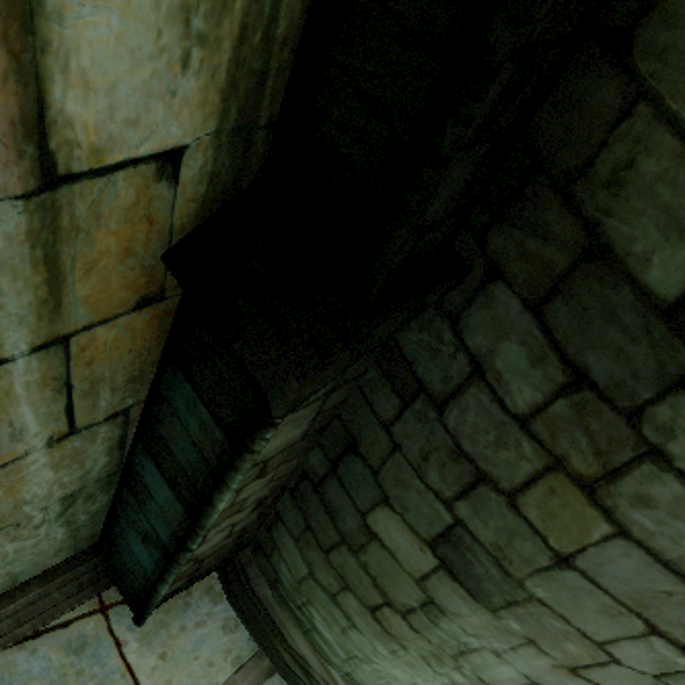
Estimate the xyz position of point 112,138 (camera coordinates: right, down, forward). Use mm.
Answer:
(-721, -611, 2154)

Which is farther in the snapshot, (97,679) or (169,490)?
(97,679)

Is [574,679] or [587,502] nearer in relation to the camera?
[587,502]

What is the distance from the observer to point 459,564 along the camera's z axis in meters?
3.33

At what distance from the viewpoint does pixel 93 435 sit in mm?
3703

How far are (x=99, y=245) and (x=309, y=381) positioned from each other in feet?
3.03

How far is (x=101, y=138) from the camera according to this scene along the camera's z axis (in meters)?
2.13

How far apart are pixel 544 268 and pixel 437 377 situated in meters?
0.79

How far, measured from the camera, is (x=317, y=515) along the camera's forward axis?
436cm

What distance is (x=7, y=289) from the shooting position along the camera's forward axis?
2.36 meters

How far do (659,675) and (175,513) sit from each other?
2802 mm

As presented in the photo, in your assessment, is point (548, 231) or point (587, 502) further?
point (587, 502)

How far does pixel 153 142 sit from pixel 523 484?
1.94 metres

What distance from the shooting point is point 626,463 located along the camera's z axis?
92.4 inches

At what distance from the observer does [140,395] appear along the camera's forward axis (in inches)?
145

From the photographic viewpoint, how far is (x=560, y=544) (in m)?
2.74

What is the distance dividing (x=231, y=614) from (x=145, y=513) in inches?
70.9

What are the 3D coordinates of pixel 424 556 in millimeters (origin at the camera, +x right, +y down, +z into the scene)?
(454, 1205, 3527)

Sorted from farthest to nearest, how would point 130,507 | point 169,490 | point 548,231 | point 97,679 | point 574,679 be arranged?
point 97,679
point 130,507
point 169,490
point 574,679
point 548,231

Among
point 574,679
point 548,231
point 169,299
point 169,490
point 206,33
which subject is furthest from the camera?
point 169,490

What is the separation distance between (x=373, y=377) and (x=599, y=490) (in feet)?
4.14

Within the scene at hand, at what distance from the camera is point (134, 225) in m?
2.54

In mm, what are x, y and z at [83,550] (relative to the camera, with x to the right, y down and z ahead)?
(-2183, 1765, 5276)
